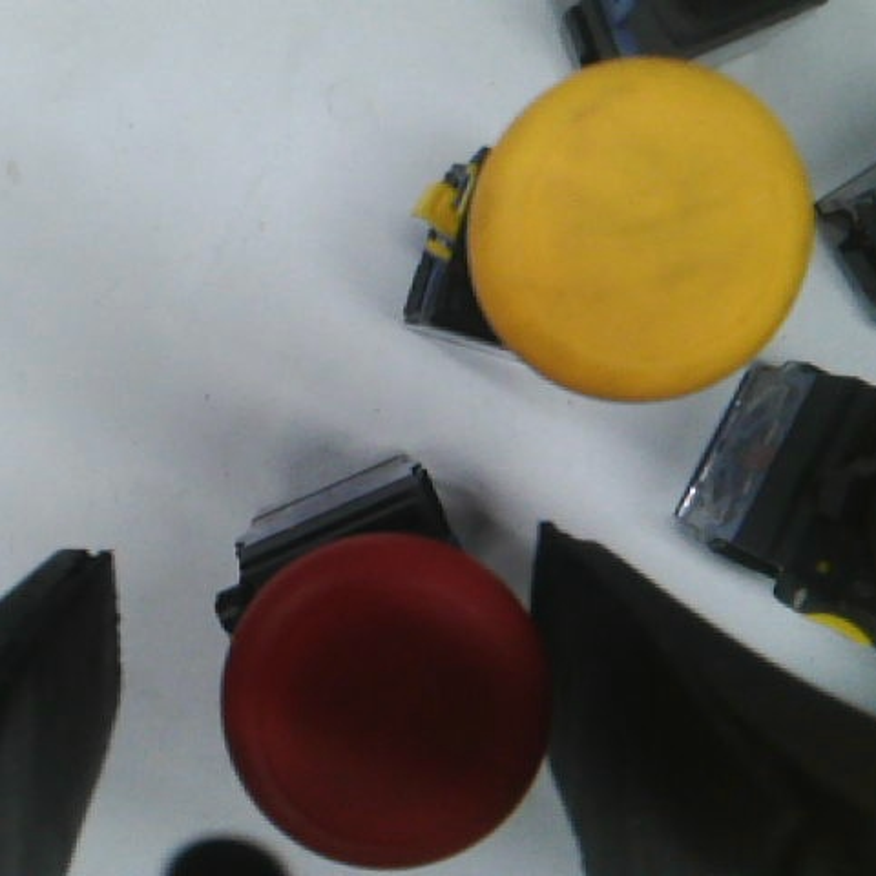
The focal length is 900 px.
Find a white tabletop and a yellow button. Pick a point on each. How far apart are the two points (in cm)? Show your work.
White tabletop: pixel (99, 329), depth ≈ 17.7 cm
Yellow button: pixel (639, 229), depth ≈ 10.1 cm
Gap across the image ≈ 8.0 cm
Depth gap = 17.7 − 10.1 = 7.6 cm
Total distance = √(gap across the image² + depth gap²) = √(8.0² + 7.6²) = 11.0 cm
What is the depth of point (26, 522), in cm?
17.9
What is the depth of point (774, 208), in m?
0.101
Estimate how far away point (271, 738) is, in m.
0.104
